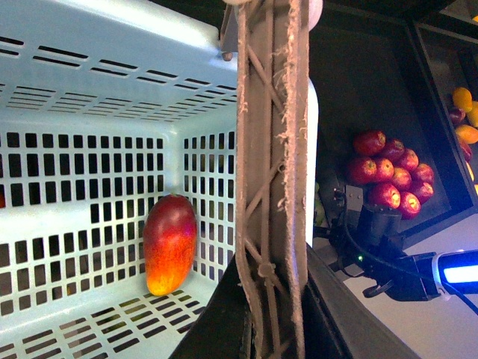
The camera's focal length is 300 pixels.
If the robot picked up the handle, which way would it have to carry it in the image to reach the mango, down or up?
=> Down.
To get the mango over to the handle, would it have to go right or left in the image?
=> Right.
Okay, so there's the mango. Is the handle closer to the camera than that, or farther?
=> Closer.
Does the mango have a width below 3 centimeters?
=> No.
